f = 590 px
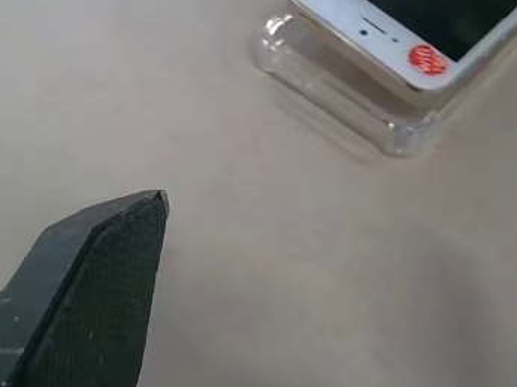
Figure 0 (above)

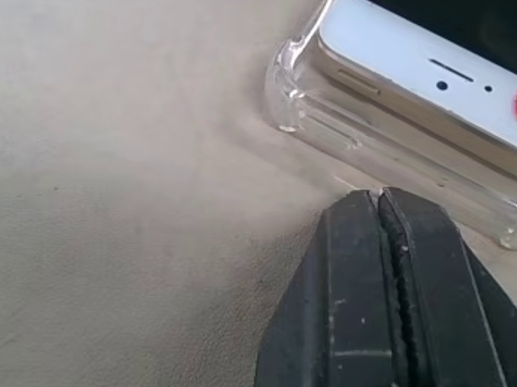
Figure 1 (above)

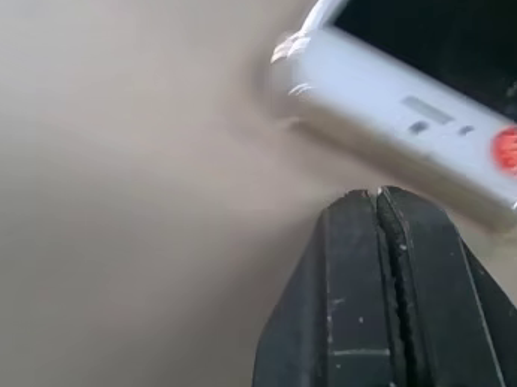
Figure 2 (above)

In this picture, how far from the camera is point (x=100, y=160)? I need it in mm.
104mm
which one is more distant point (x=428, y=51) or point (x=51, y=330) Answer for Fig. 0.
point (x=428, y=51)
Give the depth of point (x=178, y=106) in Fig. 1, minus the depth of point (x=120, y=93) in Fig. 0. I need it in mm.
-50mm
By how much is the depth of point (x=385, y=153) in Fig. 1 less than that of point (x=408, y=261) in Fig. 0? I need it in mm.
28mm
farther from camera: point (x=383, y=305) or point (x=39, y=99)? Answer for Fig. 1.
point (x=39, y=99)
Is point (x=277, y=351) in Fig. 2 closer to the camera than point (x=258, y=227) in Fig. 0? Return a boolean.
true
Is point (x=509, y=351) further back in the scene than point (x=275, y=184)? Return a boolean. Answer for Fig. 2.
false
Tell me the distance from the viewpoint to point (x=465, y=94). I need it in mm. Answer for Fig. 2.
110mm
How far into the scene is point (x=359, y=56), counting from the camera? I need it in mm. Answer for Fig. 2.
111mm
